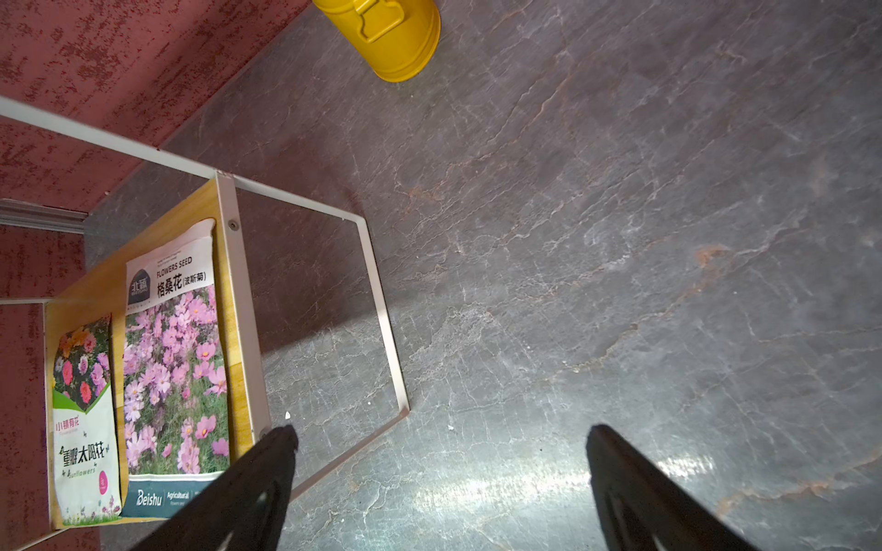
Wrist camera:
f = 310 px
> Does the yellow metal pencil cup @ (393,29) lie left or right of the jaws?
Relative to my fingers, the yellow metal pencil cup @ (393,29) is on my left.
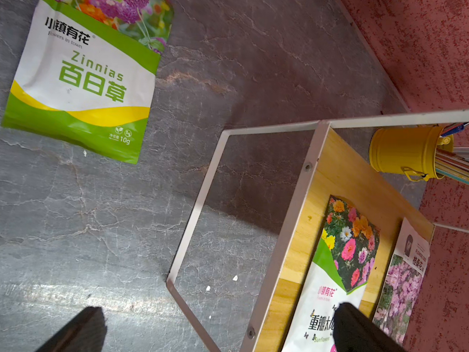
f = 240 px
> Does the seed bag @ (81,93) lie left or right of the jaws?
Relative to my fingers, the seed bag @ (81,93) is on my left.
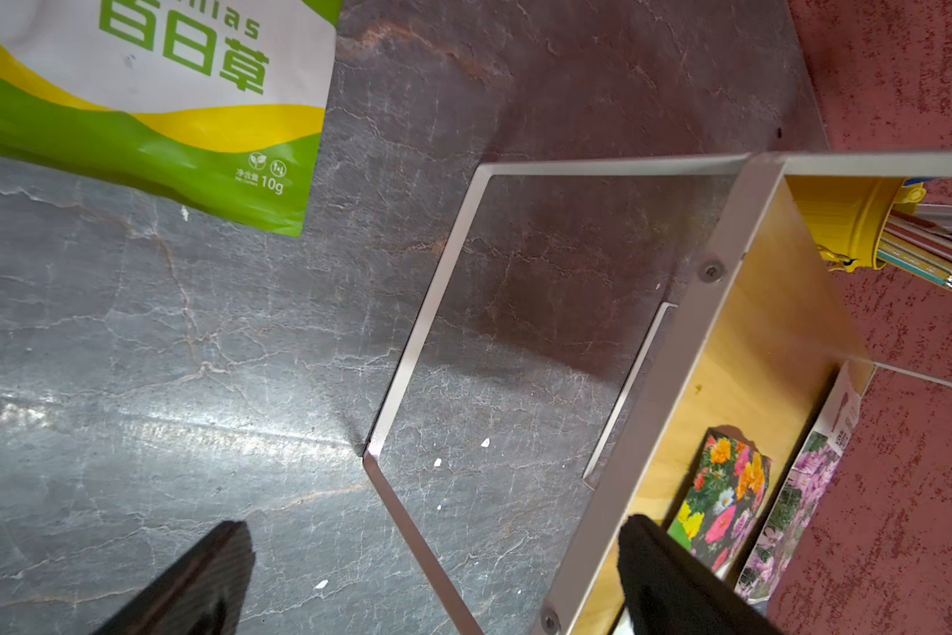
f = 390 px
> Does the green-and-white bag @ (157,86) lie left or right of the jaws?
Relative to my fingers, the green-and-white bag @ (157,86) is on my left.
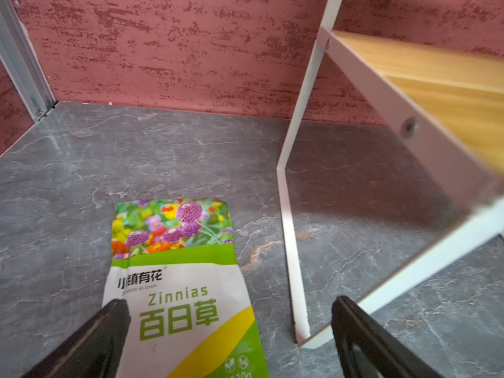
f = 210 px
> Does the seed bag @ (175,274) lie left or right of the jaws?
Relative to my fingers, the seed bag @ (175,274) is on my left.
